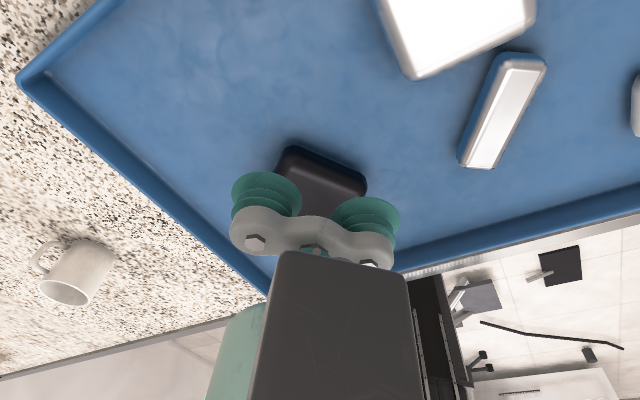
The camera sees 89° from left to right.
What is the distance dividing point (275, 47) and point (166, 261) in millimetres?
497

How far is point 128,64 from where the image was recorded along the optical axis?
1.267ft

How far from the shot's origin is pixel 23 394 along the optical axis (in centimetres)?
201.1

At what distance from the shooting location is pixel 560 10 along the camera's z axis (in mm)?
322

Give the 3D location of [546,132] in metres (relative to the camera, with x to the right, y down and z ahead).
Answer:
(0.283, -0.084, 0.410)

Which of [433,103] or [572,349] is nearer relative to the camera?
[433,103]

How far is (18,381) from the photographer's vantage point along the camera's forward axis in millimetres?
2011

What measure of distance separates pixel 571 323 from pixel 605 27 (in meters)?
2.77

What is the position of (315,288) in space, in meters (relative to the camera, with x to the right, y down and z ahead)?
(-0.001, 0.019, 0.070)

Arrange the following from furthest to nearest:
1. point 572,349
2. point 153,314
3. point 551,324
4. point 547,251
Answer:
point 572,349, point 551,324, point 547,251, point 153,314

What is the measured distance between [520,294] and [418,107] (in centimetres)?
227.2

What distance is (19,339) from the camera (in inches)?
38.73

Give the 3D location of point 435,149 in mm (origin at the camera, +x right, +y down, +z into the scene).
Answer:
(154, -67, 437)

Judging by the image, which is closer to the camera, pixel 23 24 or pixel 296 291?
pixel 296 291

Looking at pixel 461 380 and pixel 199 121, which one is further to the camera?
pixel 461 380

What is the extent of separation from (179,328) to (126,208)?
0.44 meters

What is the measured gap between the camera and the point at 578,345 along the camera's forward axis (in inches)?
101.72

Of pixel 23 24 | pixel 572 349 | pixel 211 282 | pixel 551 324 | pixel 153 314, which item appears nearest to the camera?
pixel 23 24

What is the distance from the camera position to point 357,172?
44.7cm

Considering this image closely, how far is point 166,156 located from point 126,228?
0.22m

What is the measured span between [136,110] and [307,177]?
0.24 metres

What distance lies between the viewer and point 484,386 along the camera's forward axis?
2.94 metres

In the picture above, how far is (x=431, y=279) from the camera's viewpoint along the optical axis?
1.17 meters
